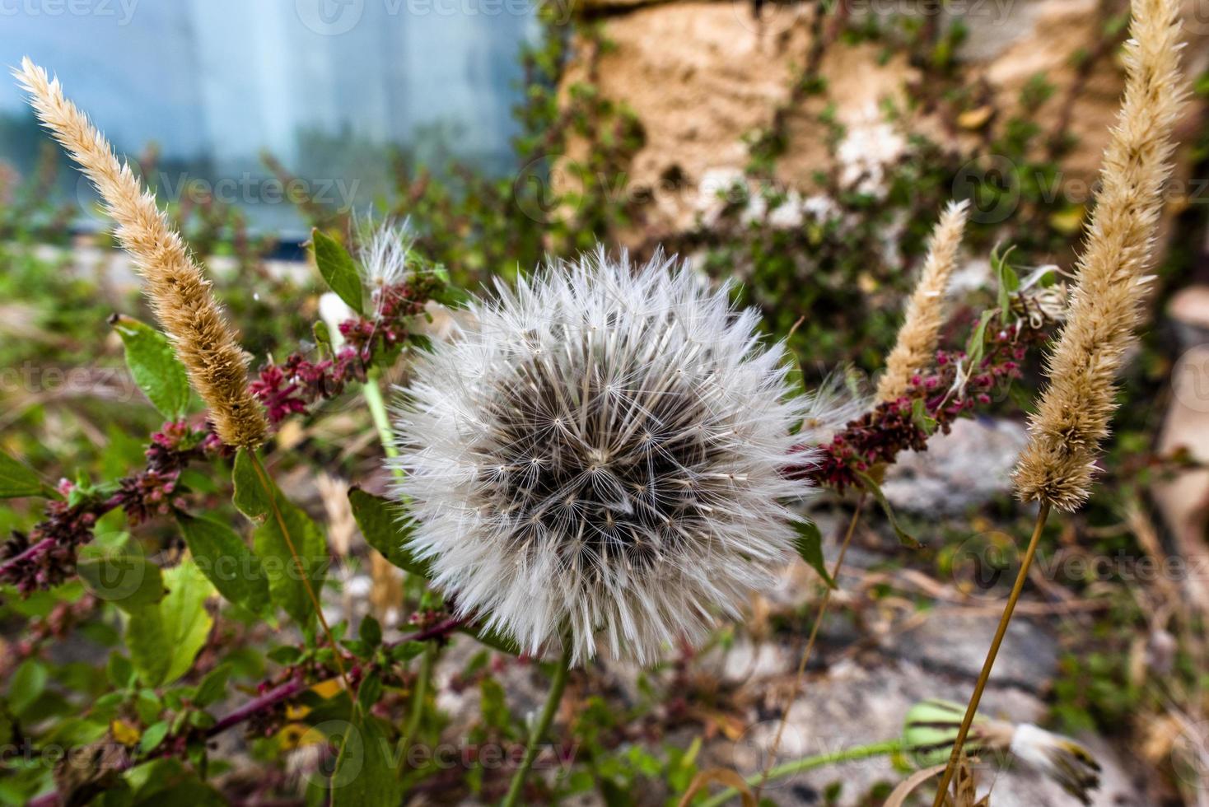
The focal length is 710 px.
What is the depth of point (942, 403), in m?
0.092
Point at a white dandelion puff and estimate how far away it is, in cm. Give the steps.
Location: (602, 460)
Endpoints: (417, 555), (783, 362)
Span in the image = √((783 − 417)² + (555 − 362)²) = 414 px
Actual span ≈ 5.4 cm
Distance from the camera = focal length × actual span / span in the image = 710 × 5.4 / 414 = 9.3 cm
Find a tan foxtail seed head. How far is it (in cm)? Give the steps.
Location: (159, 265)
Endpoints: (31, 62), (260, 442)
Span in the image = √((260 − 31)² + (442 − 62)²) = 444 px
Actual span ≈ 4.9 cm
Distance from the camera = focal length × actual span / span in the image = 710 × 4.9 / 444 = 7.8 cm
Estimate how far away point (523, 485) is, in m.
0.093
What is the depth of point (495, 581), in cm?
8.9
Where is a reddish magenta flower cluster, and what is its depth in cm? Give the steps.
Location: (922, 408)
Endpoints: (814, 478), (1041, 331)
Span in the image = √((1041 − 814)² + (478 − 331)²) = 270 px
Actual span ≈ 3.6 cm
Distance from the camera = focal length × actual span / span in the image = 710 × 3.6 / 270 = 9.5 cm
